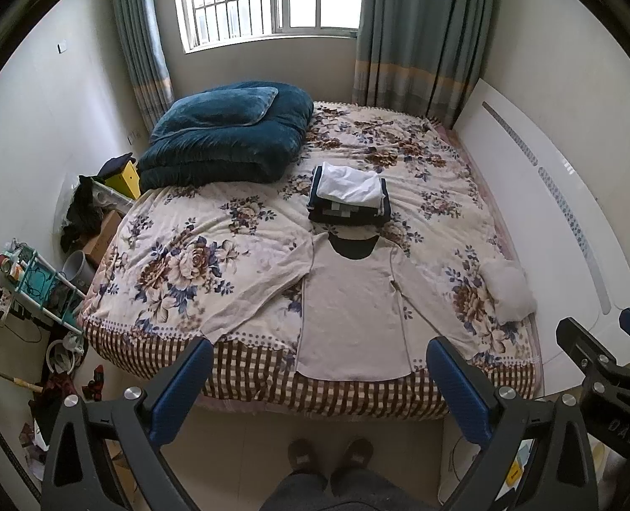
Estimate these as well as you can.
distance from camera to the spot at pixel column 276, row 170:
98.7 centimetres
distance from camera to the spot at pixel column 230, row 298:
74.9 centimetres
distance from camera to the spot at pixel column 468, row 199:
102.4 centimetres
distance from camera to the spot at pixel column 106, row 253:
84.4 centimetres
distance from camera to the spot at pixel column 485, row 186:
110.6 centimetres
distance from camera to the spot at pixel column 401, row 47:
118.8 centimetres
